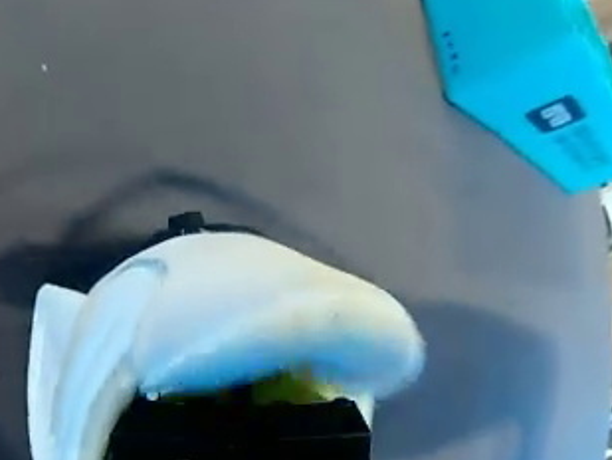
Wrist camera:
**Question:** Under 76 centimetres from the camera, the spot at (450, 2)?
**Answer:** yes

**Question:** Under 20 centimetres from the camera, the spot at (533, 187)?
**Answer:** no

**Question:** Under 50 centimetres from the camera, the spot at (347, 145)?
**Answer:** yes

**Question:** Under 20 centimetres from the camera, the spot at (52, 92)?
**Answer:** yes

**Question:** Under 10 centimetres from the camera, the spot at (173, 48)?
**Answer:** no

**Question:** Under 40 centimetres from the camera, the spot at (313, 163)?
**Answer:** yes

